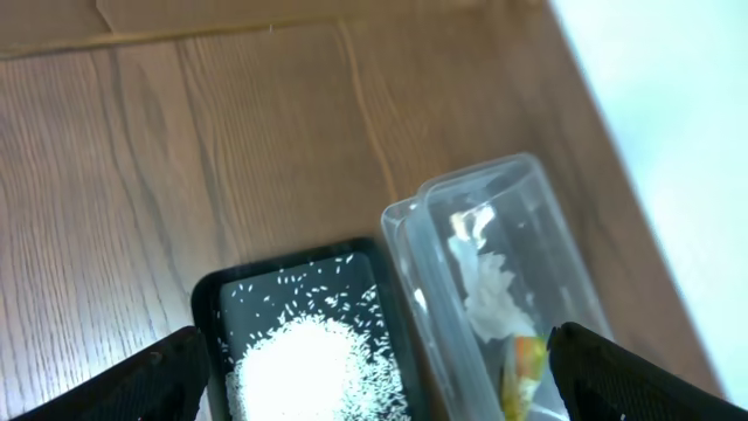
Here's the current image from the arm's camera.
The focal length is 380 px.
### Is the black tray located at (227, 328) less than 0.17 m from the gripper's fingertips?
no

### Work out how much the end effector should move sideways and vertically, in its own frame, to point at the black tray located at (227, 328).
left: 0.148 m, down: 0.198 m

